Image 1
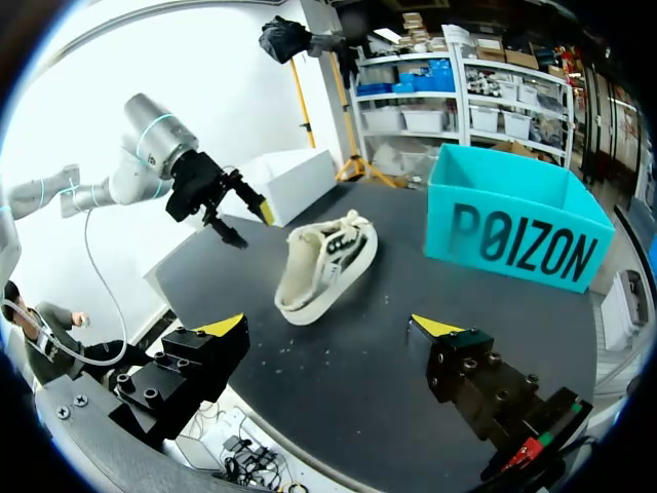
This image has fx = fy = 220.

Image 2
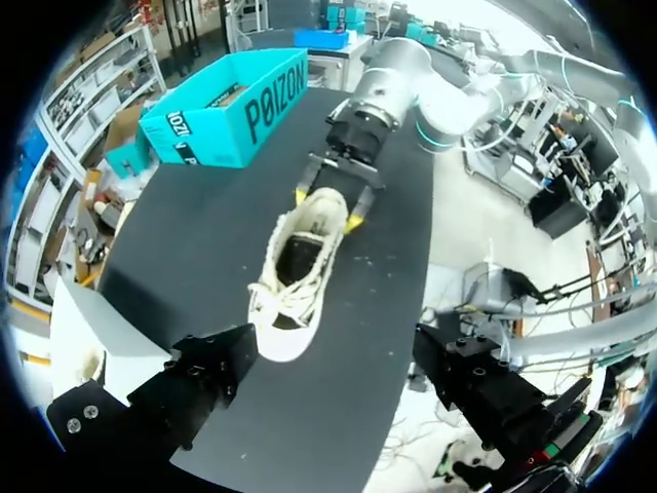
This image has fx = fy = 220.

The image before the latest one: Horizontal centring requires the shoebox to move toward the left.
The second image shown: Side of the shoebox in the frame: left.
